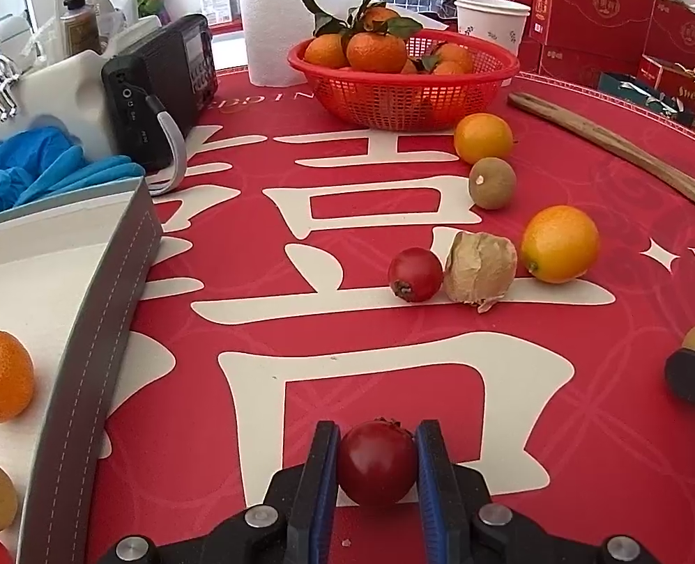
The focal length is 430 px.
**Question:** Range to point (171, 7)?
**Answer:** About 143.8 centimetres

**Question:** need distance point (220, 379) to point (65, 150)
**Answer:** About 20.9 centimetres

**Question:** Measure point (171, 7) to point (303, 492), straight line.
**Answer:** About 197.3 centimetres

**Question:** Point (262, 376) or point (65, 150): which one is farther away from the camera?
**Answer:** Point (65, 150)

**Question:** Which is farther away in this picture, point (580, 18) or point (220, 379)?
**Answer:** Point (580, 18)

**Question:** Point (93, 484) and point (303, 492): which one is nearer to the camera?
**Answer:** Point (303, 492)

